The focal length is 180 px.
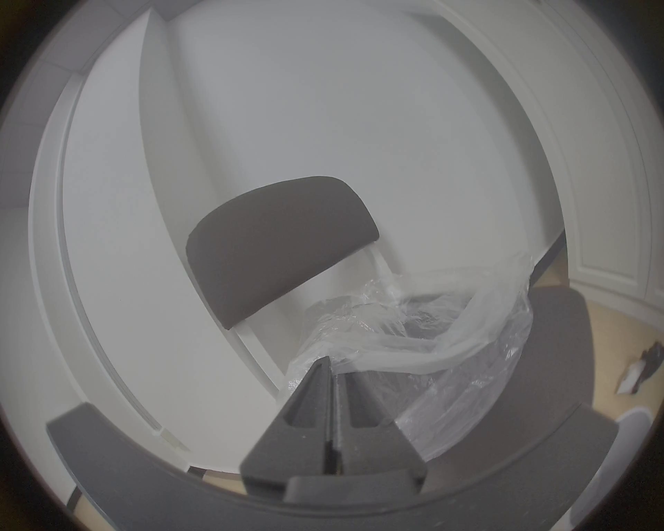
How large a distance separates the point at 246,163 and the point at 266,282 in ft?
1.445

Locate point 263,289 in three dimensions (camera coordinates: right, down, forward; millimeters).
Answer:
(-110, 39, 278)

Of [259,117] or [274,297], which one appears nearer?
[274,297]

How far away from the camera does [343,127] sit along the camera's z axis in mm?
483

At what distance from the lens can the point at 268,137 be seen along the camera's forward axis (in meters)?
0.479

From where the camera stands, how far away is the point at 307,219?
33.8 centimetres

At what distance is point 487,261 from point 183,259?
0.917 m

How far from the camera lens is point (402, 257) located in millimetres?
548

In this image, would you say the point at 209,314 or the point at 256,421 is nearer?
the point at 209,314

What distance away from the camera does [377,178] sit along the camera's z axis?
511 millimetres

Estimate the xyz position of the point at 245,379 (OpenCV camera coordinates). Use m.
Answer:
(-0.161, 0.213, 0.281)

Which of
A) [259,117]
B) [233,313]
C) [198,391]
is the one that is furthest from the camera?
[259,117]

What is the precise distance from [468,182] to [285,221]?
658 mm

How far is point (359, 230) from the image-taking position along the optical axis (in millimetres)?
389

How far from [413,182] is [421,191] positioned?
0.039m

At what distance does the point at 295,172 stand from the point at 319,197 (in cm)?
20.9

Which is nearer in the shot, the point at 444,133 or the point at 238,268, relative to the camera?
the point at 238,268

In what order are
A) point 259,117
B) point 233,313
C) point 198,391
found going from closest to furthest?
point 233,313, point 198,391, point 259,117

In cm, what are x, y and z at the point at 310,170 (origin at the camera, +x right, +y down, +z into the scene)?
(-6.5, -28.8, 50.1)

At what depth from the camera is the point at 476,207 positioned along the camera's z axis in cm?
53.1

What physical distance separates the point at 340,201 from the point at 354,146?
0.261m

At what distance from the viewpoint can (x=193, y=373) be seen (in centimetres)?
28.2

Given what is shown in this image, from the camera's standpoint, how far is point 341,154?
1.630 ft
